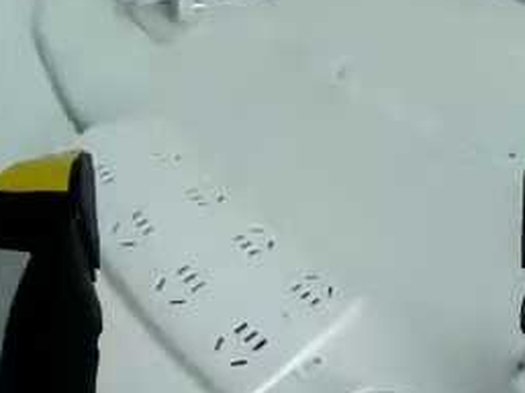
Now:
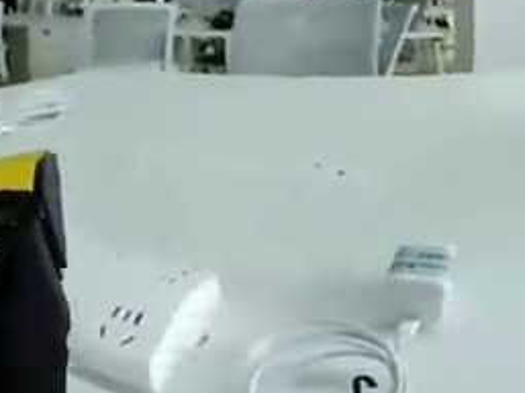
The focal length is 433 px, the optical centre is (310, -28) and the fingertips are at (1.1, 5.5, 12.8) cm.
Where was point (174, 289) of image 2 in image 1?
[311, 318]
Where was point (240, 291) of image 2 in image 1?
[375, 315]
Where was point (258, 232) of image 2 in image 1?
[424, 233]
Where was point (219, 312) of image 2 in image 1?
[345, 335]
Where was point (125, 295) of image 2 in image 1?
[257, 310]
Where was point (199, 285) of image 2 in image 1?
[339, 316]
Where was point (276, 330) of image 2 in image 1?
[385, 377]
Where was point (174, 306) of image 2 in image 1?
[303, 342]
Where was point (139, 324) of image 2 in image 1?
[258, 351]
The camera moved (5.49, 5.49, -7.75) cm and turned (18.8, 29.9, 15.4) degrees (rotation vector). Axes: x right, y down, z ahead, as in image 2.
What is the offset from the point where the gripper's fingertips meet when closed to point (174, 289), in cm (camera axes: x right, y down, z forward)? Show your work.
Match in image 1: (311, 318)
Lens distortion: too large to triangulate
Depth by eye ~ 17.2 cm
Right of the camera ~ -7.0 cm
Down from the camera ~ 16.5 cm
From the fingertips = (right, down, depth) - fingertips = (-7.0, 16.5, 17.2) - (1.1, 5.5, 12.8) = (-8.1, 11.0, 4.4) cm
Is that point where the fingertips would close? no
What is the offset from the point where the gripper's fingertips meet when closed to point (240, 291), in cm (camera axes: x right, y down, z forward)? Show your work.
Match in image 1: (375, 315)
Lens distortion: noticeable, but triangulation still works here
Corrected for the turn = (375, 315) rotated by (-18.8, -29.9, -15.4) degrees = (277, 626)
Shift in y = 626 - 291 = 335 px
Pixels from centre = 626 - (-28) = 654 px
Depth = (focal length * move down - pixels from centre * move ahead) / shift = (433 * 5.49 - 654 * (-7.75)) / 335 = (2377.17 - (-5068.5)) / 335 = 7445.67 / 335 = 22.2 cm
Right of the camera ~ -4.6 cm
Down from the camera ~ 20.7 cm
From the fingertips = (right, down, depth) - fingertips = (-4.6, 20.7, 22.2) - (1.1, 5.5, 12.8) = (-5.7, 15.2, 9.4) cm
Is that point where the fingertips would close? no
